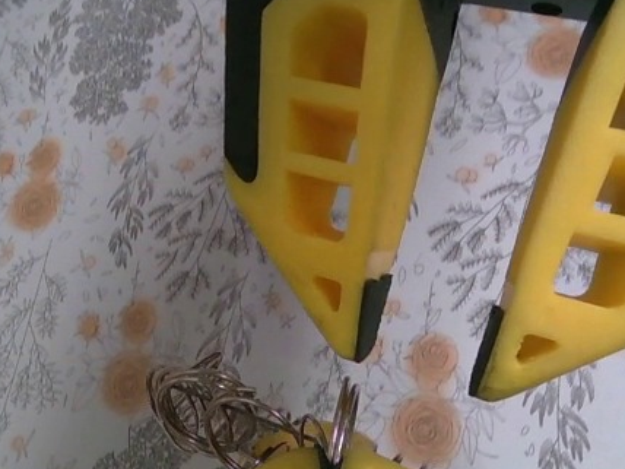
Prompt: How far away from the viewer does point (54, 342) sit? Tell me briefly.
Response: Around 399mm.

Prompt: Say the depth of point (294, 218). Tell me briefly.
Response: It's roughly 94mm from the lens.

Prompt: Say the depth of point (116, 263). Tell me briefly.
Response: Its depth is about 411mm.

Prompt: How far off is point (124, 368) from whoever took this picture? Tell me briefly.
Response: The depth is 378mm.

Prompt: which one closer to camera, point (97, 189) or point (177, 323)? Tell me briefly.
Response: Should be point (177, 323).

